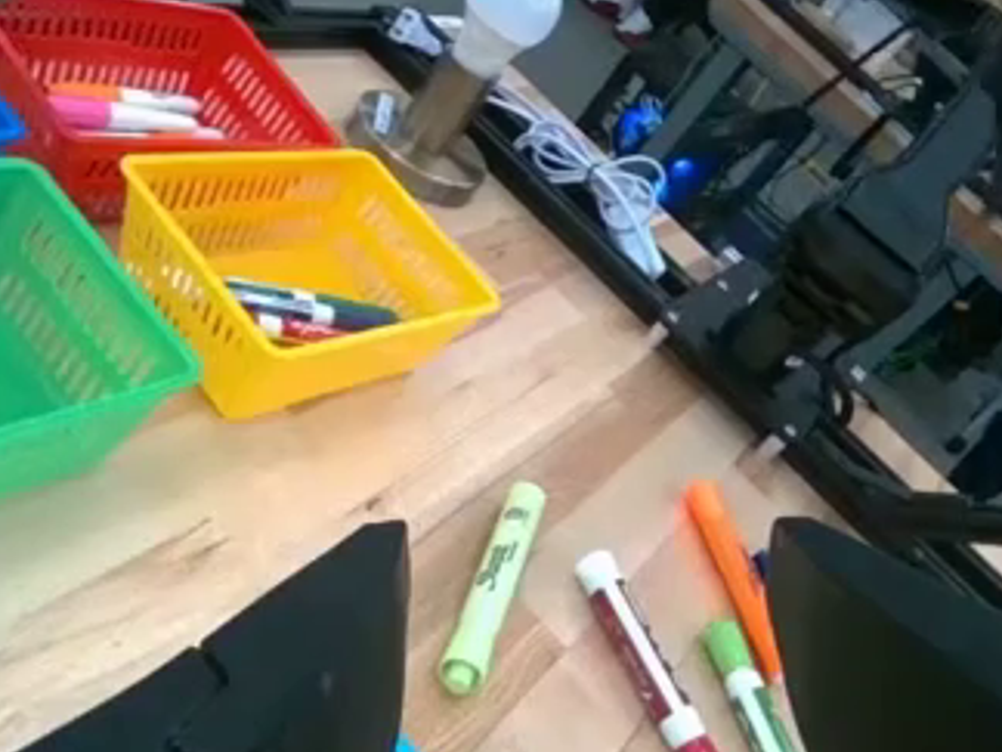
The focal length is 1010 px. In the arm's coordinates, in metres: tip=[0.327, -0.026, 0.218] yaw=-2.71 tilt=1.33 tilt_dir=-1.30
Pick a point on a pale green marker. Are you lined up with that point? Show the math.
Pale green marker: pixel (471, 651)
Going straight down, the gripper lands: below the picture
Offset right in the picture ≈ 0.100 m
Offset up in the picture ≈ 0.175 m
Picture right, in the arm's axes = (cos(yaw), sin(yaw)) = (cos(-2.71), sin(-2.71)) = (-0.908, -0.418)
Picture up, in the arm's axes = (-sin(yaw), cos(yaw)) = (0.418, -0.908)
Move = offset right × picture right + offset up × picture up = 0.100 × (-0.908, -0.418) + 0.175 × (0.418, -0.908) = (-0.018, -0.201) m
Target = tip + move = (0.327, -0.026) + (-0.018, -0.201) = (0.309, -0.227) m
Distance to move = √((-0.018)² + (-0.201)²) = 0.202 m
Lined up (within 0.02 m)? 0.202 ≥ 0.02, so no
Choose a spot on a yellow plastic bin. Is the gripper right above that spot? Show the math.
Yellow plastic bin: pixel (298, 218)
Going straight down, the gripper lands: below the picture
Offset right in the picture ≈ -0.021 m
Offset up in the picture ≈ 0.385 m
Picture right, in the arm's axes = (cos(yaw), sin(yaw)) = (cos(-2.71), sin(-2.71)) = (-0.908, -0.418)
Picture up, in the arm's axes = (-sin(yaw), cos(yaw)) = (0.418, -0.908)
Move = offset right × picture right + offset up × picture up = -0.021 × (-0.908, -0.418) + 0.385 × (0.418, -0.908) = (0.180, -0.341) m
Target = tip + move = (0.327, -0.026) + (0.180, -0.341) = (0.507, -0.367) m
Distance to move = √(0.180² + (-0.341)²) = 0.386 m
Lined up (within 0.02 m)? 0.386 ≥ 0.02, so no
